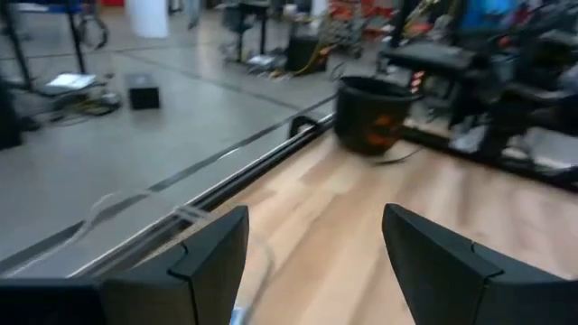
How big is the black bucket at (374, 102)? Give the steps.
Physical span ≈ 14.2 cm
Opposite edges: (335, 104), (401, 126)
Apparent span = √((401 - 335)² + (126 - 104)²) = 70 px
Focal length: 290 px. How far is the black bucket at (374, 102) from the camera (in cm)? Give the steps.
Depth = focal length × physical span / apparent span = 290 × 14.2 / 70 = 58.8 cm
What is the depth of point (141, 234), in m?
0.346
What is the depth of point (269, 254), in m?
0.364
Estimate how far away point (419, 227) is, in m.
0.082
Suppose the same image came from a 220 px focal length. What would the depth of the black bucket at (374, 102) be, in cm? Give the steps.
Depth = focal length × physical span / apparent span = 220 × 14.2 / 70 = 44.6 cm
